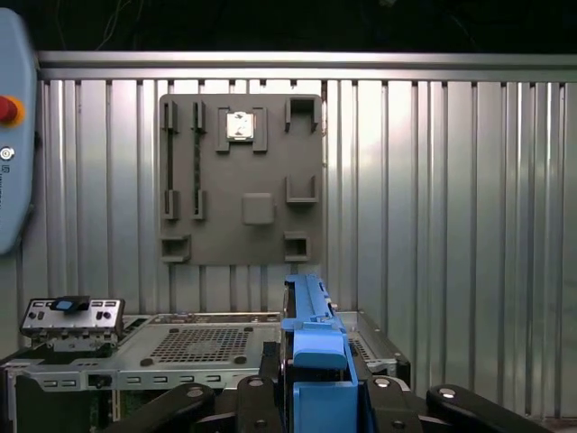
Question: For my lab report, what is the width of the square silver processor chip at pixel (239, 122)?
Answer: The estimated width of the square silver processor chip at pixel (239, 122) is 3.3 cm.

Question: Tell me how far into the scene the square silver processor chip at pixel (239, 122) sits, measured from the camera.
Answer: The square silver processor chip at pixel (239, 122) lies at roughly 44.0 cm from the camera.

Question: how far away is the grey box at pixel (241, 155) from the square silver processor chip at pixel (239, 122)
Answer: distance from the square silver processor chip at pixel (239, 122) to the grey box at pixel (241, 155) is roughly 4.1 cm

